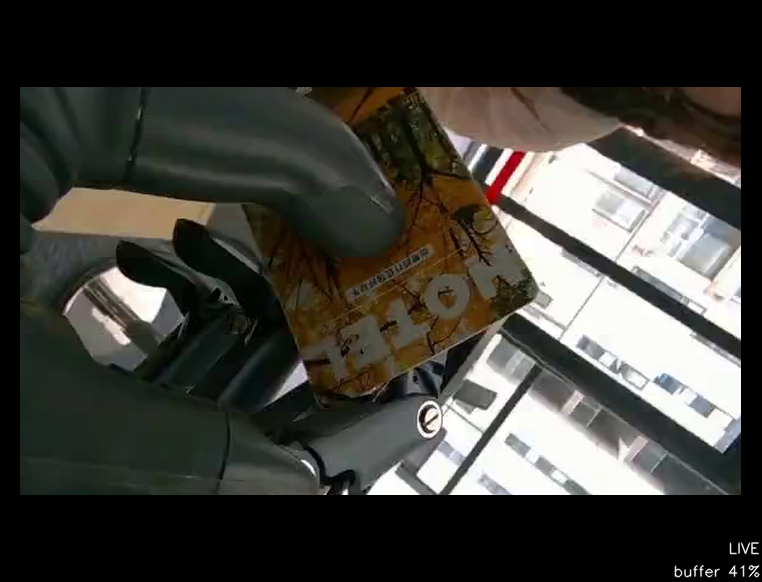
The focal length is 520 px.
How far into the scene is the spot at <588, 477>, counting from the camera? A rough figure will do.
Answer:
Approx. 3.2 metres
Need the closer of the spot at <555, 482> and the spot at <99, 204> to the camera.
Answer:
The spot at <99, 204>
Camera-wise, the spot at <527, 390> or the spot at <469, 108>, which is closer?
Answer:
The spot at <469, 108>
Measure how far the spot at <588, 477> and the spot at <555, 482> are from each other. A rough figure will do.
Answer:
Approx. 0.2 metres
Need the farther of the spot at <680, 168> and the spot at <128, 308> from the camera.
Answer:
The spot at <680, 168>
